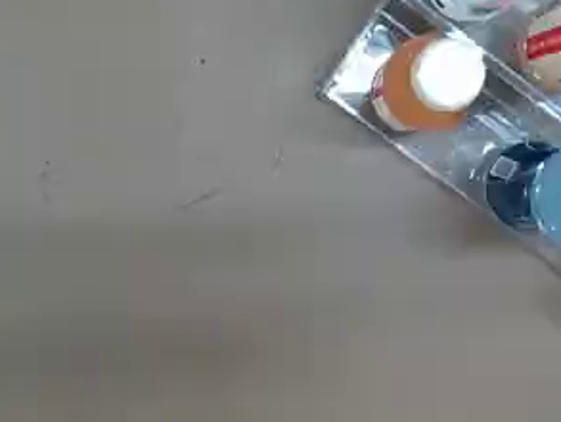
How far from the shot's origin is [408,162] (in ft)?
2.030

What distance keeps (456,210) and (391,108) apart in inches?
6.31

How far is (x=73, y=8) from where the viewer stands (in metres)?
0.620

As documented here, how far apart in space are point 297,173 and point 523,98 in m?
0.190

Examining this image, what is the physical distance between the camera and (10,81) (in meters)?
0.627

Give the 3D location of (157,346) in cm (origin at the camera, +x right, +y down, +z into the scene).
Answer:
(-10.6, 11.7, 64.3)

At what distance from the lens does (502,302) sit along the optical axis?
62.6cm

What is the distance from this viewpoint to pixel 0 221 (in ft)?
2.096

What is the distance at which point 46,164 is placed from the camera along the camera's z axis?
0.633m

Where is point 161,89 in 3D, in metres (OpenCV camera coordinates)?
(-0.097, -0.099, 0.623)

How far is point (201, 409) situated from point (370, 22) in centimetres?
35.4

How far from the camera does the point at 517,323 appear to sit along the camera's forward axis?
0.627 m

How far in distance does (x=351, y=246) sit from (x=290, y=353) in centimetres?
10.7

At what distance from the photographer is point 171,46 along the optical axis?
2.032 ft

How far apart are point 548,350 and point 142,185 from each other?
0.376 metres

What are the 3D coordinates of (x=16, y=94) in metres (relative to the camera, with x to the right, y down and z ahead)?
(-0.217, -0.095, 0.628)

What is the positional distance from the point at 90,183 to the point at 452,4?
1.082 feet

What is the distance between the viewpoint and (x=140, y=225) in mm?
634
